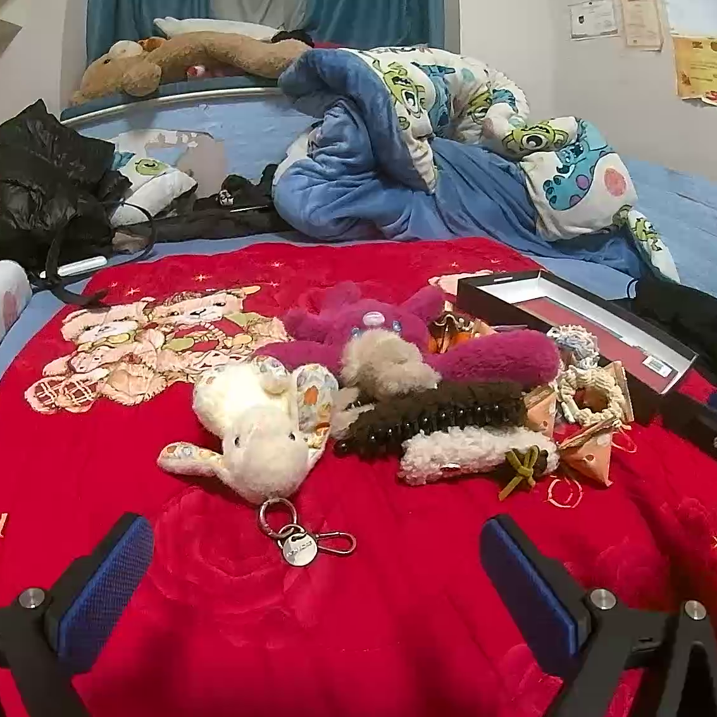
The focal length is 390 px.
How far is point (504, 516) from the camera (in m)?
0.100
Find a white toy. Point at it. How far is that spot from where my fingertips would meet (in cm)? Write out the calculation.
Where the fingertips would meet: pixel (315, 502), depth ≈ 13.1 cm
White toy: pixel (270, 415), depth ≈ 22.5 cm
Ahead = object depth - fingertip depth = 22.5 - 13.1 = 9.4 cm
Right of the fingertips ≈ -2.6 cm
Down from the fingertips ≈ -2.7 cm
Straight-line distance = sqrt(ahead^2 + right^2 + down^2) = sqrt(9.4^2 + (-2.6)^2 + (-2.7)^2) = 10.1 cm
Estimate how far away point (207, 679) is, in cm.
13.8
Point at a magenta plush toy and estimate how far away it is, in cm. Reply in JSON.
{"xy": [523, 358], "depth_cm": 26.2}
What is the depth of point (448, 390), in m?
0.256
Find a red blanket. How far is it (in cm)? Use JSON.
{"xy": [383, 666], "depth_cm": 14.9}
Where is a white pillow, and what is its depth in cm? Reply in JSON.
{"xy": [157, 181], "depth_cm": 98.9}
